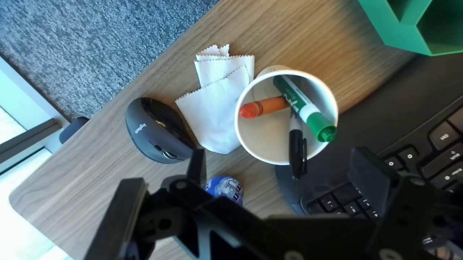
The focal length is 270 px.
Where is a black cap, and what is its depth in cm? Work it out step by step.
Location: (297, 151)
Endpoints: (288, 154), (306, 154)
Size in pixels = 306 - 288 = 18 px
Physical size ≈ 1.6 cm
Distance from the camera = focal length × physical size / size in pixels = 270 × 1.6 / 18 = 24.0 cm
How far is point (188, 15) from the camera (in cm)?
101.4
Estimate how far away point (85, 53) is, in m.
1.109
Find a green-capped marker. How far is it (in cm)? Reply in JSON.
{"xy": [300, 101], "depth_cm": 25.3}
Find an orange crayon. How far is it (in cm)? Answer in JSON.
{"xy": [265, 107], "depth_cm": 25.4}
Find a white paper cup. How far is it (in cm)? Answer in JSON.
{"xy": [253, 148], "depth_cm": 25.8}
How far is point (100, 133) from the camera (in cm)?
38.7
